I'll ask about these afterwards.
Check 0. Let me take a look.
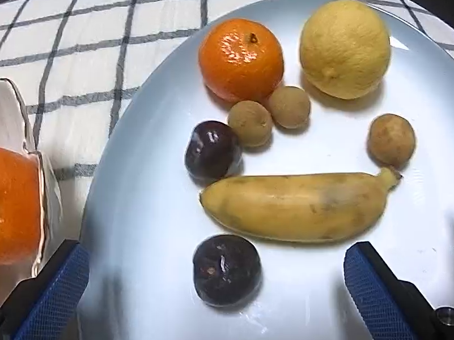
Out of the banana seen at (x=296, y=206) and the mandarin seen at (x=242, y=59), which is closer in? The closer one is the banana.
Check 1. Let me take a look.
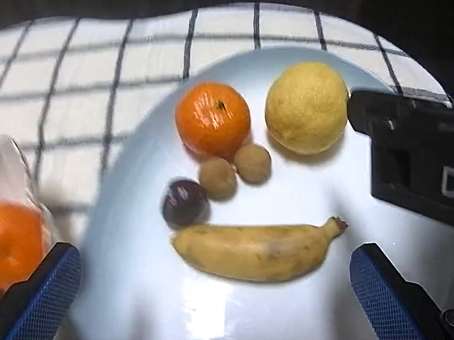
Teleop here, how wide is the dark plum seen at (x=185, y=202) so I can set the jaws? Around 1.0 inches across.
